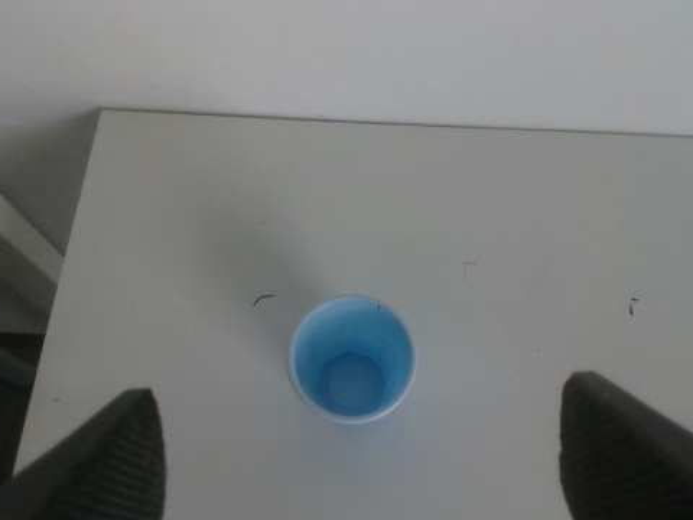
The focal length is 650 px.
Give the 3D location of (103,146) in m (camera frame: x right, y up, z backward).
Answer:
(-0.193, 0.090, -0.521)

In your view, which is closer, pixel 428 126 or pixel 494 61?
pixel 494 61

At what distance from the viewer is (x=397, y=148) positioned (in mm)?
520

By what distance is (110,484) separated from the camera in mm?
94

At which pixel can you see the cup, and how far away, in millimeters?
(352, 358), 446 millimeters

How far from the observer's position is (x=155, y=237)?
1.599 feet

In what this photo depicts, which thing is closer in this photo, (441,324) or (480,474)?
(480,474)

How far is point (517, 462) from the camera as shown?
1.370 ft

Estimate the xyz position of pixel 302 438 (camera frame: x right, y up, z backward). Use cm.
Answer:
(-2.9, -11.6, -42.4)

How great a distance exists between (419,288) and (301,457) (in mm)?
143

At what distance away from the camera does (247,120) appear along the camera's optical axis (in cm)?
53.1

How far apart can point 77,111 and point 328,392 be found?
30.6 cm

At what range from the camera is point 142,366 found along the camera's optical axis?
1.459 ft

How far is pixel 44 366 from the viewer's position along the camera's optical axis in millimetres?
444

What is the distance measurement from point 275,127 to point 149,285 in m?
0.16

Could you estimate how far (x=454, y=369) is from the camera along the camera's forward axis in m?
0.44

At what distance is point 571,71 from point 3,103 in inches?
17.04

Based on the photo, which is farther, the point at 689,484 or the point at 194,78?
the point at 194,78
